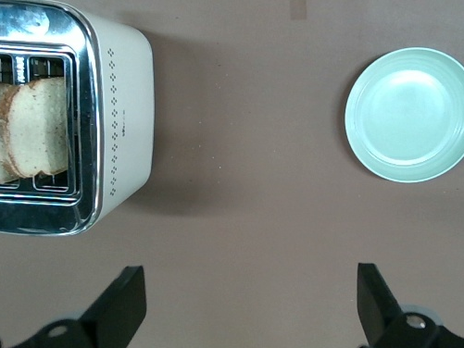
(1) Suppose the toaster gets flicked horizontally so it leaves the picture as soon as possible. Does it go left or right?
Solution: left
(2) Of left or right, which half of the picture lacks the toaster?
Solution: right
